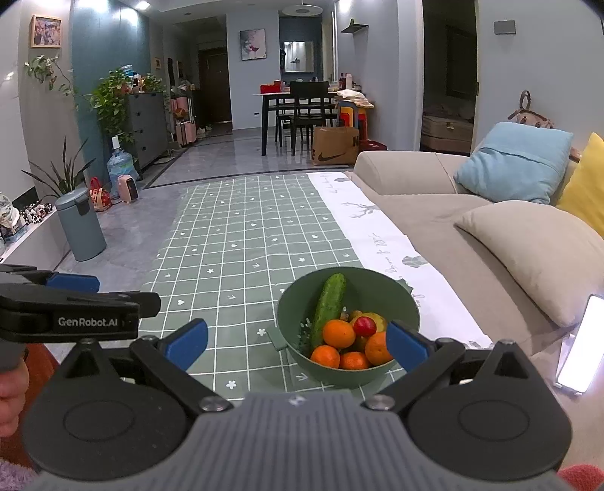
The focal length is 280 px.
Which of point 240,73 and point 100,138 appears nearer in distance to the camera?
point 100,138

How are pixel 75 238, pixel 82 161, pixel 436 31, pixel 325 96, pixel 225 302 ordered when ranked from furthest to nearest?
pixel 436 31 → pixel 325 96 → pixel 82 161 → pixel 75 238 → pixel 225 302

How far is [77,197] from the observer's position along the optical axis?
1199mm

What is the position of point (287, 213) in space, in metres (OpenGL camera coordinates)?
(-0.033, 0.118, -0.801)

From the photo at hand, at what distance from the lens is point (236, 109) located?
14.661ft

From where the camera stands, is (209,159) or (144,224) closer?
(144,224)

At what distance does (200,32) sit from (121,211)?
192.08 inches

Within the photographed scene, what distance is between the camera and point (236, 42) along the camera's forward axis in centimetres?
378.6

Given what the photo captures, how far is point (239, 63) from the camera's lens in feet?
13.147

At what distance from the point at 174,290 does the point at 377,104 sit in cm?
282.0

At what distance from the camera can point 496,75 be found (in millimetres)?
1026

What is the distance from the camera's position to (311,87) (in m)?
2.630

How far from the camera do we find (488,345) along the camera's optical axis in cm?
37.7

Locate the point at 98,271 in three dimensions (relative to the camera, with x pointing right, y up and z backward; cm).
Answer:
(-110.1, -9.1, -127.7)

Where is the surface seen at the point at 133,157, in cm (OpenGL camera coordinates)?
(-172.4, 101.1, -246.3)

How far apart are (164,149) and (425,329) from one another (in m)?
3.928

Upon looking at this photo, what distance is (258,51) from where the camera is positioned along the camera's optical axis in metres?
3.904

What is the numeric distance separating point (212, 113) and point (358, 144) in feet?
12.698

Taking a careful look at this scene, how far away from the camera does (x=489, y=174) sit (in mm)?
862

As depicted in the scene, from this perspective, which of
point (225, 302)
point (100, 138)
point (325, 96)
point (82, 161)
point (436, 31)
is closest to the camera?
point (225, 302)

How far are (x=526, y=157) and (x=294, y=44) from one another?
4.885m

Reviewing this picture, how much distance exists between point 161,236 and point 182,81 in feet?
15.627

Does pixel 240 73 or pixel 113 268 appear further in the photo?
pixel 240 73
